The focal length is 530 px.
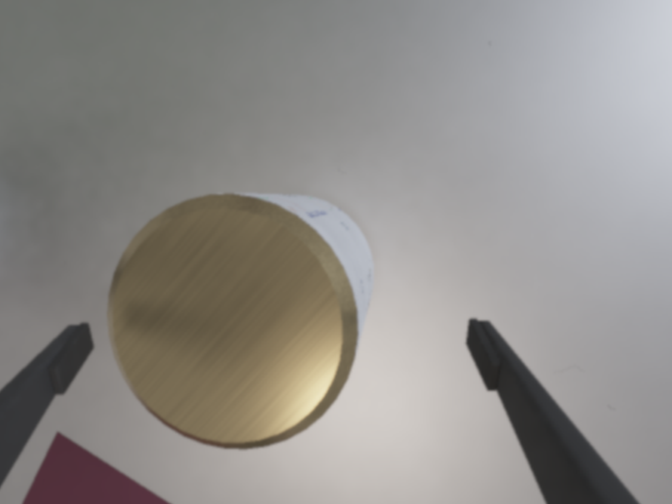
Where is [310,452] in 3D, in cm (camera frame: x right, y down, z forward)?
(-1.3, 10.0, 26.1)

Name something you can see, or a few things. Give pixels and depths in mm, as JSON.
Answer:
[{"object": "can", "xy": [241, 315], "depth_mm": 143}]

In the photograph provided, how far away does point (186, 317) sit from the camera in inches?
5.69

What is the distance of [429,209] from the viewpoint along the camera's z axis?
0.243 m

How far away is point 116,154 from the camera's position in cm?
25.7

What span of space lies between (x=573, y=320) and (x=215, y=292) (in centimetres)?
17.0

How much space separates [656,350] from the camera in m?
0.238

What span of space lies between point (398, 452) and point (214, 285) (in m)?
0.157

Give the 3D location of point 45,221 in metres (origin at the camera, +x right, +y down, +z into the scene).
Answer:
(-0.151, -0.016, 0.265)

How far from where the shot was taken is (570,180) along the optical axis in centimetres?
23.5

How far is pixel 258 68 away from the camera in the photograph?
0.803ft

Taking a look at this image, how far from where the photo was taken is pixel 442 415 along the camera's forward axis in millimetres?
252

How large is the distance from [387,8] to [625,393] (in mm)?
201

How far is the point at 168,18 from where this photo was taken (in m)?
0.247

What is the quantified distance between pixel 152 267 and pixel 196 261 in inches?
0.52
